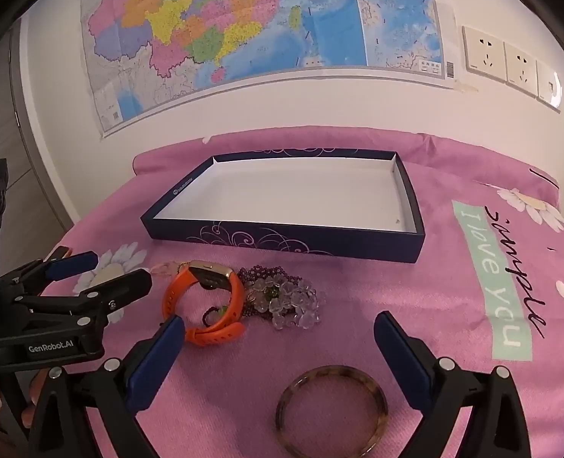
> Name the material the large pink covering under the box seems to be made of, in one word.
Fabric
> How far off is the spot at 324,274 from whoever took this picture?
18.1 cm
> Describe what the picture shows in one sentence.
A black robotic gripper with blue-tipped joints reaches over a pink floral cloth holding an open box, an orange-banded watch, a beaded item and a round bangle, with a map on the wall behind.
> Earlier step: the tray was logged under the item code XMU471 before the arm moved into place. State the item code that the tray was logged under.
XMU471
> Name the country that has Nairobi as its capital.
Nairobi is the capital of Kenya.
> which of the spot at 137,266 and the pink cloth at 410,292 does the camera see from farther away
The spot at 137,266
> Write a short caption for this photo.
Bracelets and a tray on pink bedding
